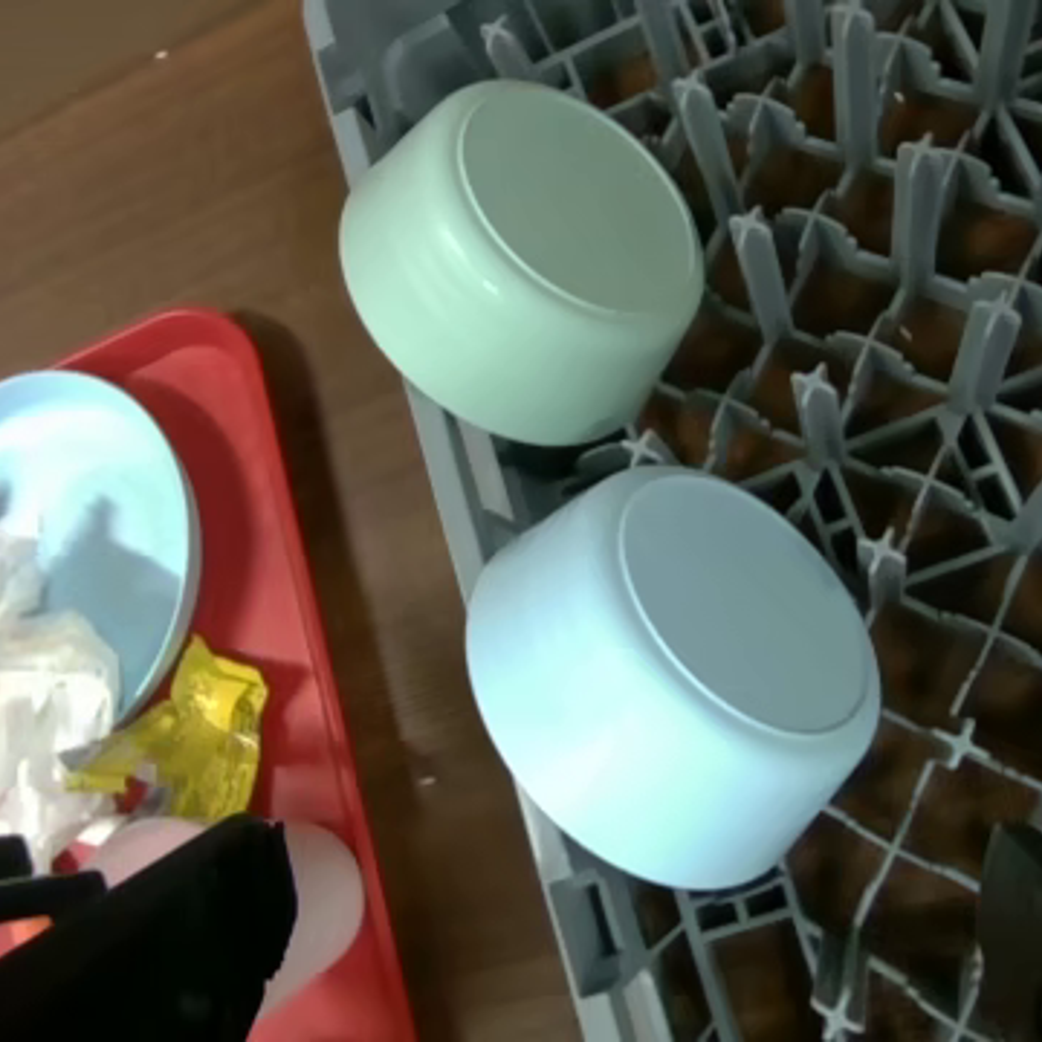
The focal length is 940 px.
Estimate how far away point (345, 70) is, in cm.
32.8
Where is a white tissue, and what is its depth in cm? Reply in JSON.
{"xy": [33, 664], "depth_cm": 37.7}
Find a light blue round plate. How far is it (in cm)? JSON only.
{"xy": [50, 447], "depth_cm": 43.9}
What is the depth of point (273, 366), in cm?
42.6
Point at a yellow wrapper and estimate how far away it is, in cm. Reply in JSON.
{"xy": [186, 748], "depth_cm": 37.4}
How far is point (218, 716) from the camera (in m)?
0.377
